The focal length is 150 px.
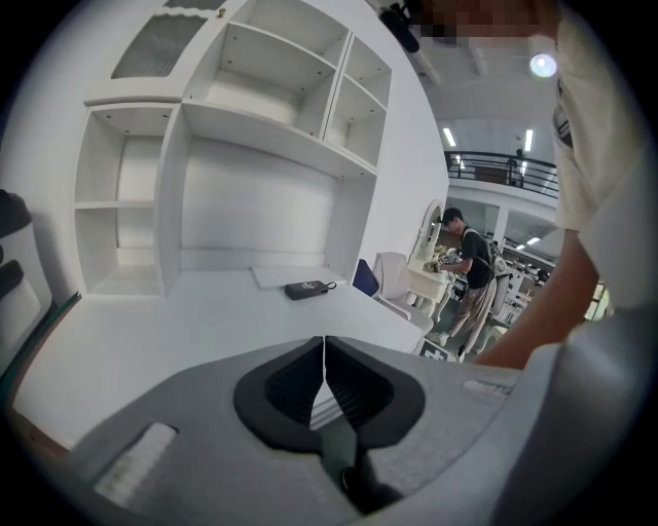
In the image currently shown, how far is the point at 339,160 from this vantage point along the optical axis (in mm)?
531

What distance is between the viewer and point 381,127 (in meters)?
0.54

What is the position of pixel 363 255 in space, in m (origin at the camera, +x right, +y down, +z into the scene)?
(0.278, -0.041, 1.116)

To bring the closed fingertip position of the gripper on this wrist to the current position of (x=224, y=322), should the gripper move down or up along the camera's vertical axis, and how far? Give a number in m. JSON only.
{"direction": "down", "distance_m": 0.100}

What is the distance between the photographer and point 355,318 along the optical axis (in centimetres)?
47.6

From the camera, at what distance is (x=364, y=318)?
48.3 centimetres

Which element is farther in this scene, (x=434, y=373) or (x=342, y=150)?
(x=342, y=150)

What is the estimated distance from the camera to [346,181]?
0.74 meters

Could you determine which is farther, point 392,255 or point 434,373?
point 392,255

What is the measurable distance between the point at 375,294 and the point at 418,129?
1.57 metres

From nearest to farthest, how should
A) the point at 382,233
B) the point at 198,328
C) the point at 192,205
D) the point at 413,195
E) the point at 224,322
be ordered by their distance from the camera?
1. the point at 198,328
2. the point at 224,322
3. the point at 192,205
4. the point at 382,233
5. the point at 413,195

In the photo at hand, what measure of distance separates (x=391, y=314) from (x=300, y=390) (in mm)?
549

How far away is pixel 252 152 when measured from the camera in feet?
1.69

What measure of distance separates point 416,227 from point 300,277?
1451 millimetres

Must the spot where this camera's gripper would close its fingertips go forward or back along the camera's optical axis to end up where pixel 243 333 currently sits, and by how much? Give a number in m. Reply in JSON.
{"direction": "forward", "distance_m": 0.210}

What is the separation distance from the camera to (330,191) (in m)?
0.78

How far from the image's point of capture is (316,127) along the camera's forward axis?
424 millimetres

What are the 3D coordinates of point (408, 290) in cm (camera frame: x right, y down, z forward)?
(86.7, 30.7, 149.0)

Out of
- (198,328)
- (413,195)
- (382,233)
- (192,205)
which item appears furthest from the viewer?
(413,195)

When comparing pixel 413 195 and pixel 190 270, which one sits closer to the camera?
pixel 190 270

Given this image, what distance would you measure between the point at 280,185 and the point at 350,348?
0.70 metres

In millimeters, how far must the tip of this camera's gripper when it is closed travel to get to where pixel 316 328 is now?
320

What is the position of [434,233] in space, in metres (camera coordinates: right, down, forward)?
(1.471, -0.368, 1.831)

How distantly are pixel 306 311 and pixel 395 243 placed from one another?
3.792 ft

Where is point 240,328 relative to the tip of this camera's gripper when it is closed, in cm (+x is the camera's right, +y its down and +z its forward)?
(-21.5, 11.0, 22.1)

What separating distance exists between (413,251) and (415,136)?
1181mm

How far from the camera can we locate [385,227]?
116.4 cm
